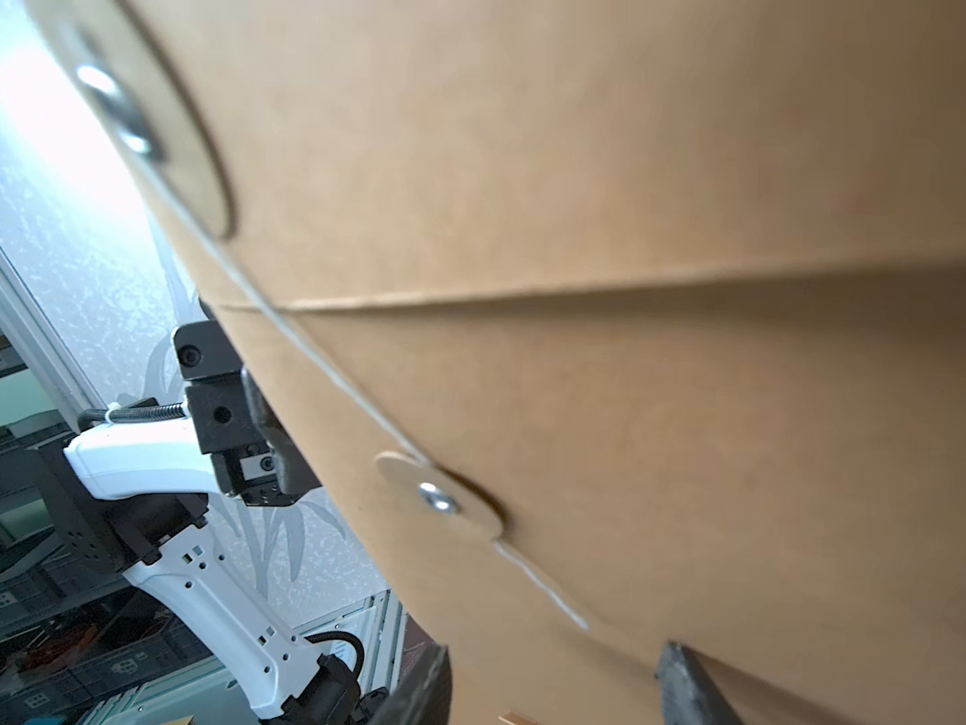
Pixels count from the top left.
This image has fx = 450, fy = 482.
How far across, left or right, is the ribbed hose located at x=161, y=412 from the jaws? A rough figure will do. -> left by 12 in
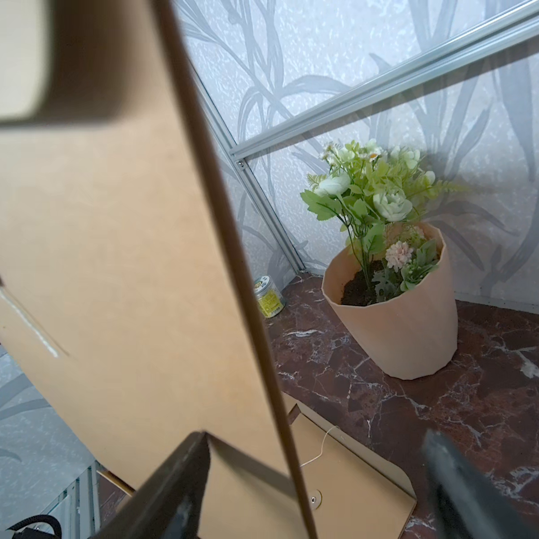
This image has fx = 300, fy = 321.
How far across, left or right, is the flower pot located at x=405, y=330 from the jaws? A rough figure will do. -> right by 5 in
